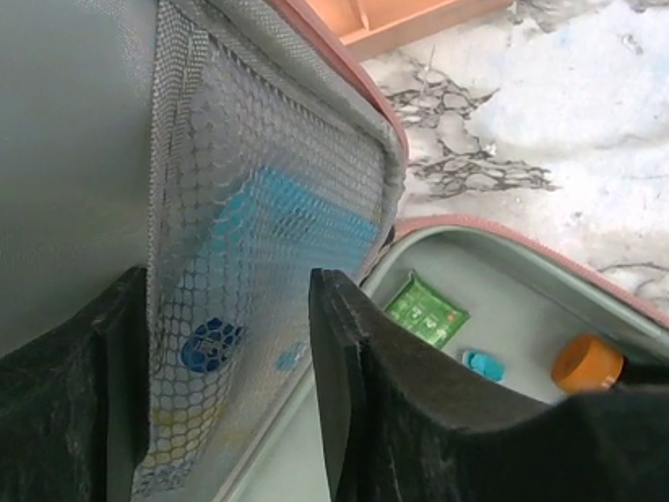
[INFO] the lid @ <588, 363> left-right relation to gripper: Right.
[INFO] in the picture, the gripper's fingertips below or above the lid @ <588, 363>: Above.
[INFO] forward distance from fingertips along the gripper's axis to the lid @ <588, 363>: 4 cm.
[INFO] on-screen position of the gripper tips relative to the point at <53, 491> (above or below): Above.
